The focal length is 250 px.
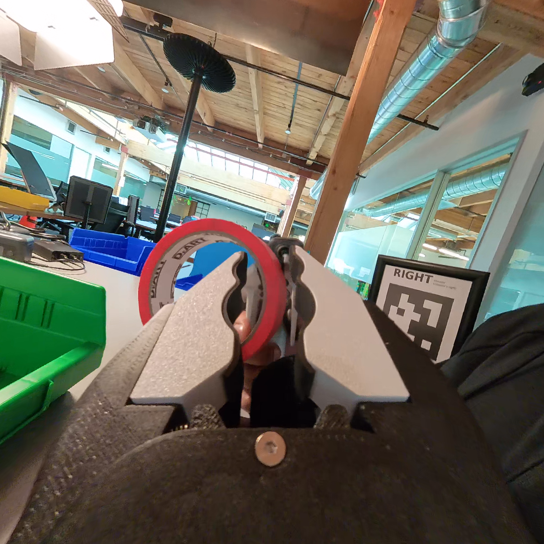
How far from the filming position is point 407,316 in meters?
0.639

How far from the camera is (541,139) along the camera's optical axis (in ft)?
5.873

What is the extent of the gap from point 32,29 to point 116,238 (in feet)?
1.806

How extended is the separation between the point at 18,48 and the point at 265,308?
812mm

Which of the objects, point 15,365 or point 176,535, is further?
point 15,365

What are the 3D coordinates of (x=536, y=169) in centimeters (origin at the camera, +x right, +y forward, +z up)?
(184.2, 179.6, 70.8)

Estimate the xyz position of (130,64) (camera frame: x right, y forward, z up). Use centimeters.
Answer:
(-243.9, 442.9, 355.9)

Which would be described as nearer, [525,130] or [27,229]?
[27,229]

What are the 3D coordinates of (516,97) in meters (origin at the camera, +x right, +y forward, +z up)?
(2.002, 2.127, 1.423)

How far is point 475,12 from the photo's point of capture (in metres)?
1.472

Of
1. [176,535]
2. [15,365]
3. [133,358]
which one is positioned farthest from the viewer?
[15,365]

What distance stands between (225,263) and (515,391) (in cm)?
31.5

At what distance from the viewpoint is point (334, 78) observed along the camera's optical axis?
3397 mm

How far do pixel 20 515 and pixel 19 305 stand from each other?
16.8cm

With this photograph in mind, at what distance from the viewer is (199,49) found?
132.4cm

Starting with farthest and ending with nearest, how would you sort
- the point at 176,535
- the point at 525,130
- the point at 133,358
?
1. the point at 525,130
2. the point at 133,358
3. the point at 176,535

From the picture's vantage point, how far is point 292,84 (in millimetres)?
3767

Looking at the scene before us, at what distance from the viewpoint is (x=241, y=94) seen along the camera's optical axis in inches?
170.90

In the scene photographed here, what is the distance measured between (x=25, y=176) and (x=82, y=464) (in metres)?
3.081

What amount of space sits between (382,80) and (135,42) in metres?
4.237

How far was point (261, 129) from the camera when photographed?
5.051 metres

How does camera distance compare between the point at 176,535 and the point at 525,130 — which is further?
the point at 525,130

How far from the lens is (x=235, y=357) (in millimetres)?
73
